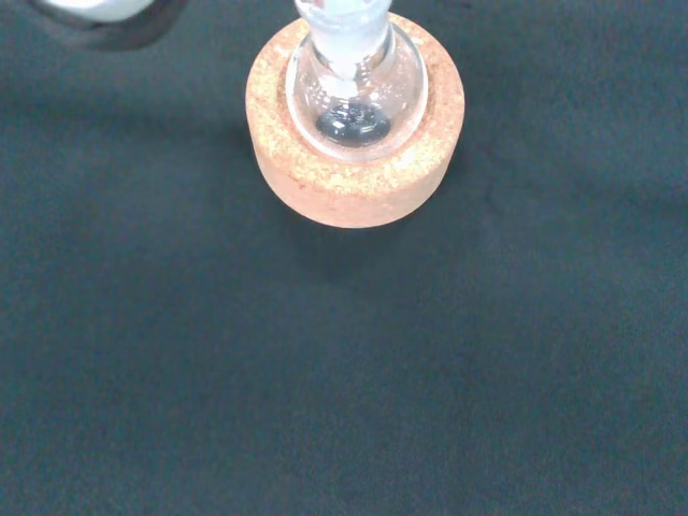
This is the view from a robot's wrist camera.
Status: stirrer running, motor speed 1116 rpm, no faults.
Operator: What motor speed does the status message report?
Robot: 1116 rpm
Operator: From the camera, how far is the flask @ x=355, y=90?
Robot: 21.6 cm.
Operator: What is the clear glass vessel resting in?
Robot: The glass vessel is resting in a round cork ring.
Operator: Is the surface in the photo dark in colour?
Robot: Yes, it's dark.
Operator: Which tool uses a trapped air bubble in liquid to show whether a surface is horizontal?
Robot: A spirit level
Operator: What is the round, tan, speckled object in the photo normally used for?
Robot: It is normally used to hold a round-bottomed flask upright so it doesn't roll or tip over.
